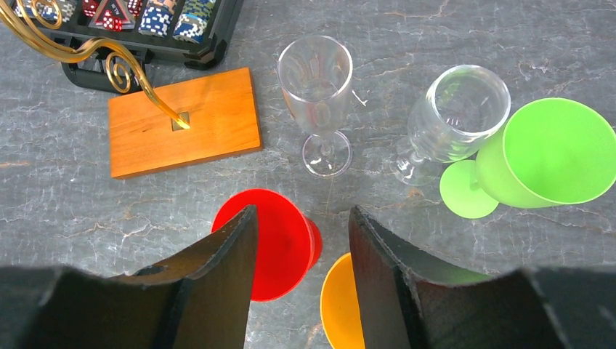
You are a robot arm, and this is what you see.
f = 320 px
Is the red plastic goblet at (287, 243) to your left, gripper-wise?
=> Yes.
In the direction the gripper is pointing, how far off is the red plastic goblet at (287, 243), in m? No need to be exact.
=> 0.03m.
